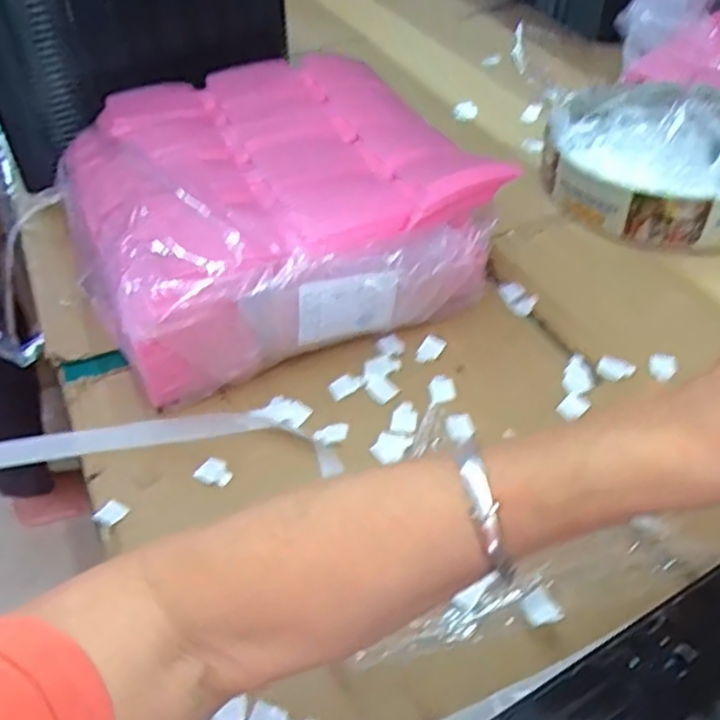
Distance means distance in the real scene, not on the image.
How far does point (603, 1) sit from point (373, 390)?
2.730ft

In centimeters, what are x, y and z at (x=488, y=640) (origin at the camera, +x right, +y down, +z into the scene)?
(7.6, 16.6, 39.6)

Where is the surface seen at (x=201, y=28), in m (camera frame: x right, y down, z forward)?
(-0.187, -0.390, 0.805)

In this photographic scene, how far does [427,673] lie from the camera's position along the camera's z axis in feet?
1.277

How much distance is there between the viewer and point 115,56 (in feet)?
2.520

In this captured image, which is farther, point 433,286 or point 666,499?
point 433,286

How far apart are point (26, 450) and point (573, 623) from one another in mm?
409

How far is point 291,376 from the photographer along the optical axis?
57.3cm

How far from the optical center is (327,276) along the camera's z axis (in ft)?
1.688

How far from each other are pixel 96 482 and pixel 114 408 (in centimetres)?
9.0

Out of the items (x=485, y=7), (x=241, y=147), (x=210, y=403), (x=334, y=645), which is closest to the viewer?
(x=334, y=645)

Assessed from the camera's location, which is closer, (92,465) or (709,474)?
(709,474)

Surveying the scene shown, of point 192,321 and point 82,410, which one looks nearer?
point 192,321

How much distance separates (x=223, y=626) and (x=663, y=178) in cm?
70.2

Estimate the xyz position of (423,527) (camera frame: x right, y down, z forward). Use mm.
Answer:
(23, 59, 239)

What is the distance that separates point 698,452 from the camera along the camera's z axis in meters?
0.222

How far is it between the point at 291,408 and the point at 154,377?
0.357 feet

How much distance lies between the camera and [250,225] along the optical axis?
546mm

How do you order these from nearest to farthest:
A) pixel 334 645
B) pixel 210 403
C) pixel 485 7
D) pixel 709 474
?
pixel 709 474, pixel 334 645, pixel 210 403, pixel 485 7

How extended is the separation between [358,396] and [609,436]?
0.331m

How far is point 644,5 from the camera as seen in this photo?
36.26 inches

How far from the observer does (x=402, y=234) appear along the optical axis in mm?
533

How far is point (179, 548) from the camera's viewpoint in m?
0.255
